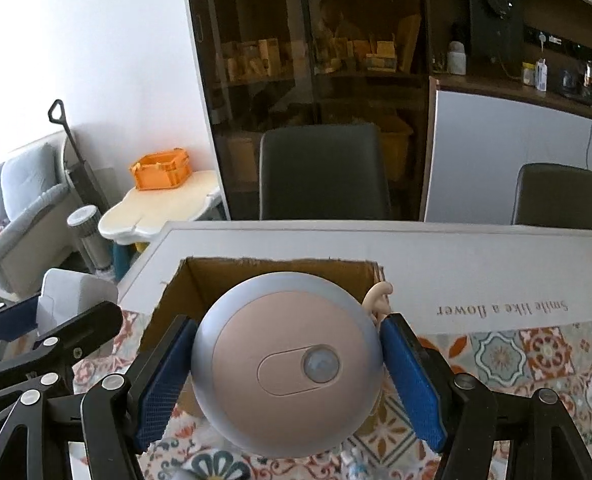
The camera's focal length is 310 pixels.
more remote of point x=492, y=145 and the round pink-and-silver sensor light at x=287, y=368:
point x=492, y=145
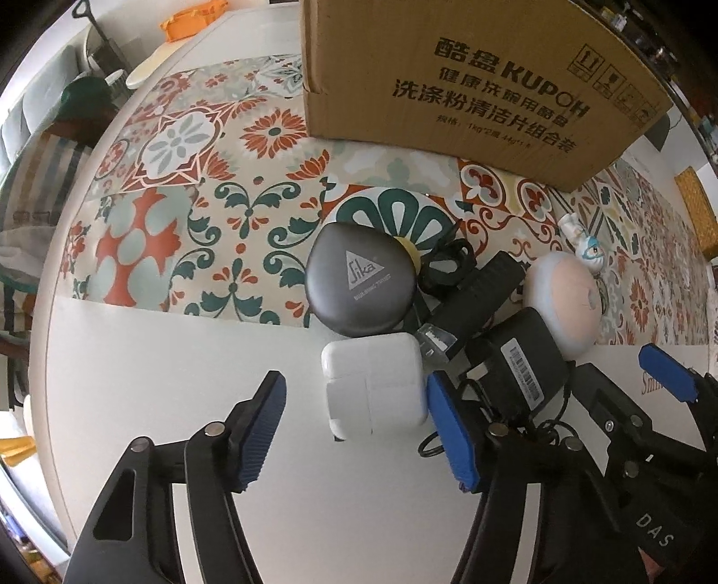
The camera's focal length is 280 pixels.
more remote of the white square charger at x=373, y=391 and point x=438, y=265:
point x=438, y=265
